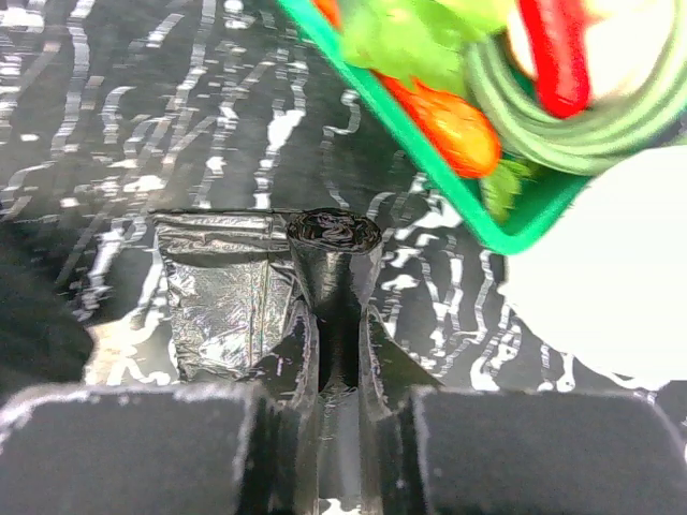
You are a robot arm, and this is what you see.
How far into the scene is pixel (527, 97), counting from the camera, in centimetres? 26.8 cm, roughly.
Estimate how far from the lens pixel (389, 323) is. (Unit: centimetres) Depth: 30.8 cm.
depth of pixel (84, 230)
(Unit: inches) Estimated at 11.3 in.
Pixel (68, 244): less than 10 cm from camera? No.
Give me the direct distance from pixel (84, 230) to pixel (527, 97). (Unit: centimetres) That's roughly 31.0 cm.
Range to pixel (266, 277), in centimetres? Its depth is about 17.3 cm.
